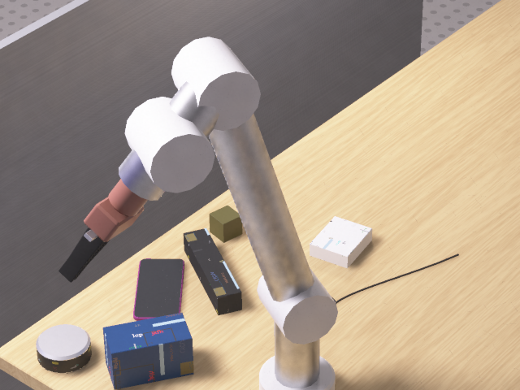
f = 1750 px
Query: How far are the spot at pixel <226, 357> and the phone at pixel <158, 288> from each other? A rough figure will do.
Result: 20 cm
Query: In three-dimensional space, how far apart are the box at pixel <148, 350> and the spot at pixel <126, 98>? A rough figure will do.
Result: 78 cm
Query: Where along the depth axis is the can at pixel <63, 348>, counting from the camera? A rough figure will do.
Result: 271 cm
